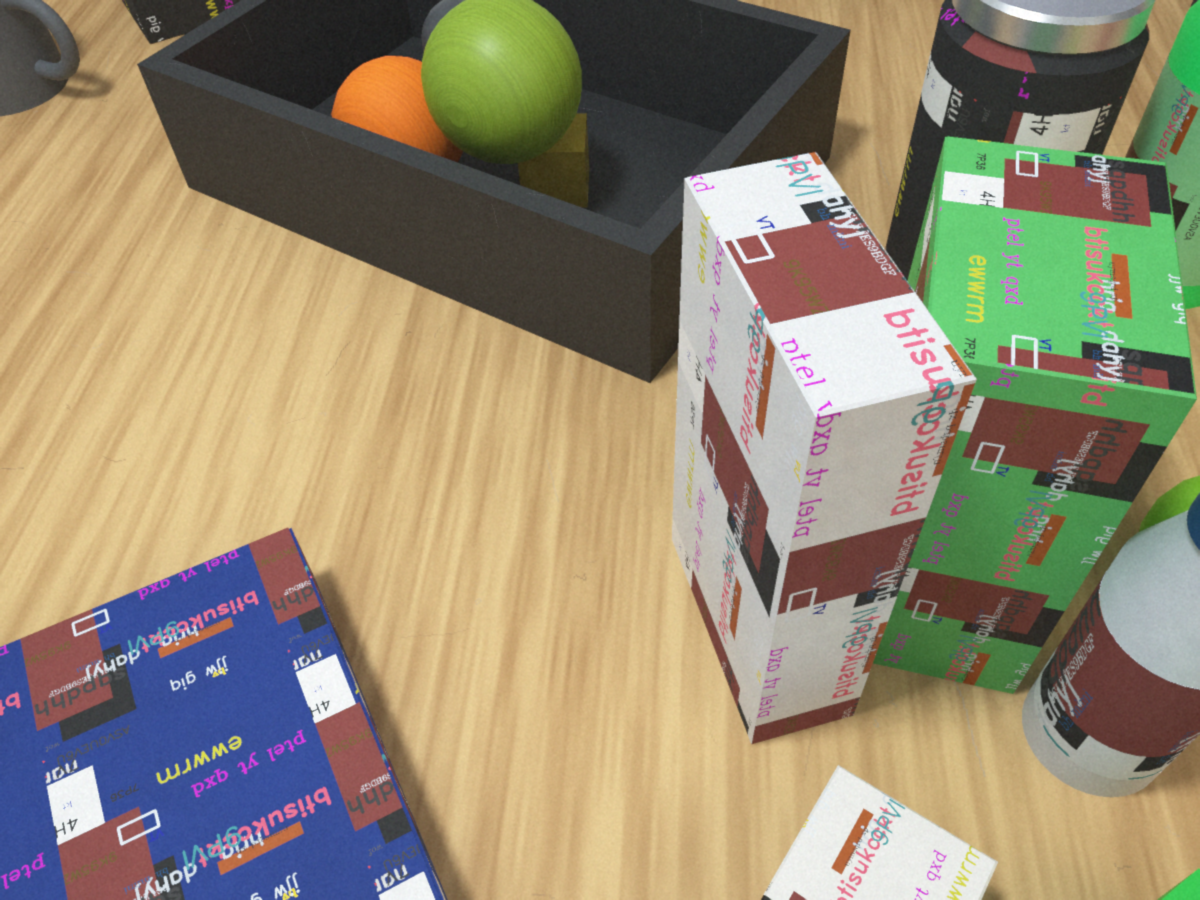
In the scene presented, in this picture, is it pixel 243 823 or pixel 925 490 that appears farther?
pixel 243 823

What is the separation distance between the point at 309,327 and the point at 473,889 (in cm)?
28.1

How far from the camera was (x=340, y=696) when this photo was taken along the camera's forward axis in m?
0.33

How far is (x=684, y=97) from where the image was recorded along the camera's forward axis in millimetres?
579

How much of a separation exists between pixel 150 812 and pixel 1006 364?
0.28 metres

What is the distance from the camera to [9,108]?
2.042 ft

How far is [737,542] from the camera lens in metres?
0.31

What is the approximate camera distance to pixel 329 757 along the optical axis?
0.32 meters

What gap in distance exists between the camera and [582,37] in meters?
0.59

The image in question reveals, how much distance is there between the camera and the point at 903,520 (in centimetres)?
26.3

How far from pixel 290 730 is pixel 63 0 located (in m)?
0.63

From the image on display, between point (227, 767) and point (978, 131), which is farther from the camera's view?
point (978, 131)

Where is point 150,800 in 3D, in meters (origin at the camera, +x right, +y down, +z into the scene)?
(-0.138, 0.108, 0.312)

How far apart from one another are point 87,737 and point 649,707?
0.19 m

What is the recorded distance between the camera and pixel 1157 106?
0.43 meters

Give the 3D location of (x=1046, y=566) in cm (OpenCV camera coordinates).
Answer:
(13.3, 3.5, 30.3)
